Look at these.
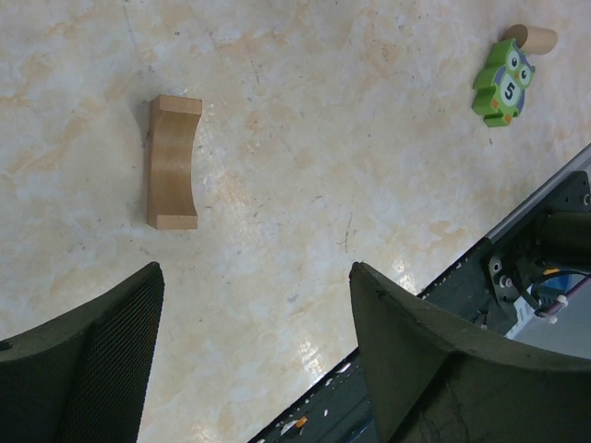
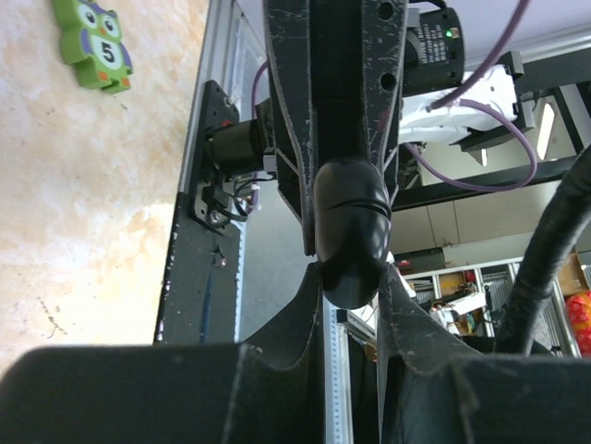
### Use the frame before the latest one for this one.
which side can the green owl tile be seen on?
right

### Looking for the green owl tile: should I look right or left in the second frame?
left

